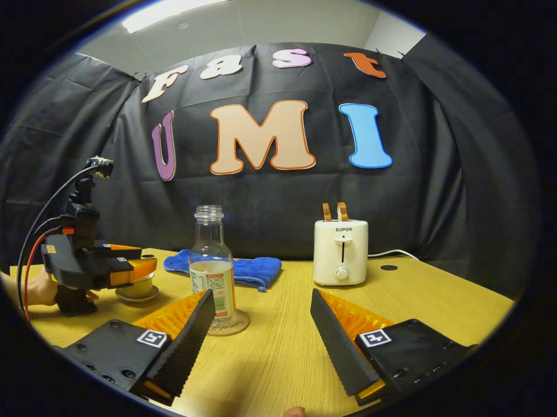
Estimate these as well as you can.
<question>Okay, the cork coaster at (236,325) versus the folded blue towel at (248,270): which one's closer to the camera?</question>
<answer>Closer: the cork coaster</answer>
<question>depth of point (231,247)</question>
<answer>About 27.3 in.</answer>
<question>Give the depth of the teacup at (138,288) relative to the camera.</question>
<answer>It's 11.2 in away.</answer>
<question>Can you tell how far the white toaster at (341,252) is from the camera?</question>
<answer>About 16.8 in.</answer>
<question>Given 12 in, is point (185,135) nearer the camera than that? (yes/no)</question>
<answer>no</answer>
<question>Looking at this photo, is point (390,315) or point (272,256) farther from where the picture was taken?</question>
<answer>point (272,256)</answer>
